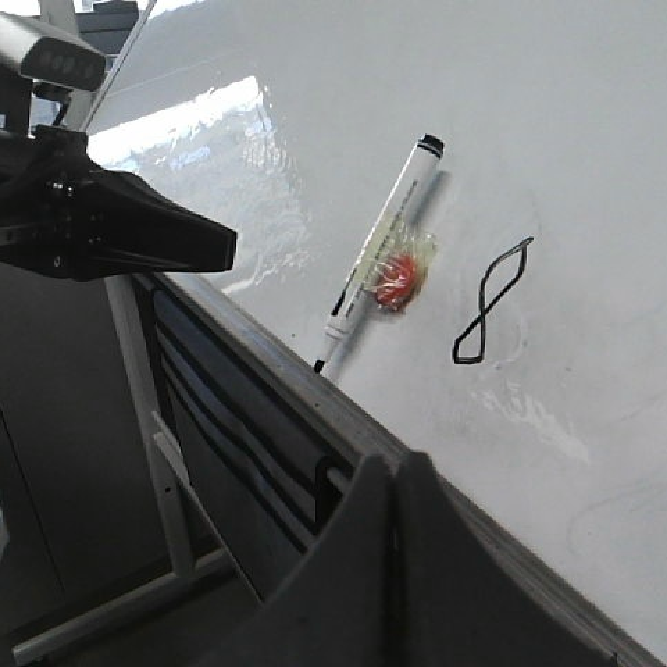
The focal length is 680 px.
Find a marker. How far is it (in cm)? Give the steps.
Location: (410, 188)
Edge pixels: (318, 371), (436, 138)
Apparent size = √((436 - 318)² + (371 - 138)²) = 261 px
True size ≈ 14.5 cm
Distance from the camera = focal length · true size / apparent size = 680 · 14.5 / 261 = 37.8 cm
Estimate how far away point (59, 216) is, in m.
0.327
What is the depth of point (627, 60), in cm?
32.6
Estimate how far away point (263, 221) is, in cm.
49.9
